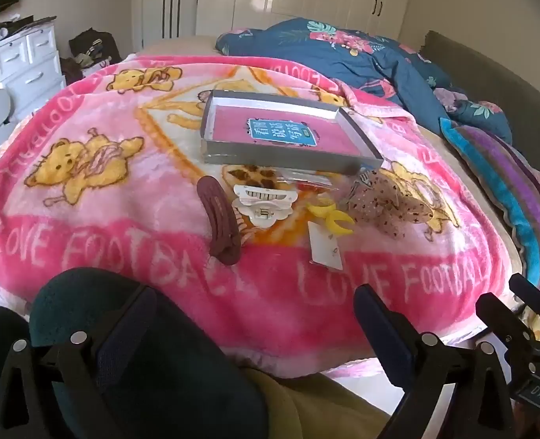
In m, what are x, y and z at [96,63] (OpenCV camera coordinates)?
(-1.254, -1.171, 1.164)

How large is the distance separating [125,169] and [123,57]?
10.734 feet

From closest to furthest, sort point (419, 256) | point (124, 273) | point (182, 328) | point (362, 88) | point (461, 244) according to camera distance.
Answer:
point (182, 328)
point (124, 273)
point (419, 256)
point (461, 244)
point (362, 88)

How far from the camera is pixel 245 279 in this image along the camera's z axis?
0.235 metres

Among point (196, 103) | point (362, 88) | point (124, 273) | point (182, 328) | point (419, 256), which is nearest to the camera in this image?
point (182, 328)

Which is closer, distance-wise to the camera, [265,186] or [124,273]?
[124,273]

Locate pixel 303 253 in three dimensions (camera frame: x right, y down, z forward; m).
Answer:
(0.038, 0.038, 0.269)

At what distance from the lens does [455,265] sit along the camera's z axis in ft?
0.994

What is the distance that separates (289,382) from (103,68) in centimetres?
85.2

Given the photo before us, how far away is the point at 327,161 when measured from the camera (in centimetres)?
36.7

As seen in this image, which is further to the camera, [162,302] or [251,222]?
[251,222]

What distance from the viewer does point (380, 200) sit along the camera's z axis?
0.908ft

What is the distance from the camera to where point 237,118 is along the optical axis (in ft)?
1.492

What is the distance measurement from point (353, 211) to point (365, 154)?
0.193 m

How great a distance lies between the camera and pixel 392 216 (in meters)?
0.285

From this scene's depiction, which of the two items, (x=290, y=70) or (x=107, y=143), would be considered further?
(x=290, y=70)

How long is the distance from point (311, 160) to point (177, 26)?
3386mm

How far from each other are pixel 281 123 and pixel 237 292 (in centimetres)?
36.1

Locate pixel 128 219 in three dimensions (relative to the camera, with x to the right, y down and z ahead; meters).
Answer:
(-0.157, 0.000, 0.236)

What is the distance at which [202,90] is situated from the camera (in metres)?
0.527

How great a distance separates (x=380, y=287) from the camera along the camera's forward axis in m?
0.259

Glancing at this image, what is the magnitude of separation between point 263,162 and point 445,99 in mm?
1050

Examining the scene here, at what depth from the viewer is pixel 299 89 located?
0.606 metres
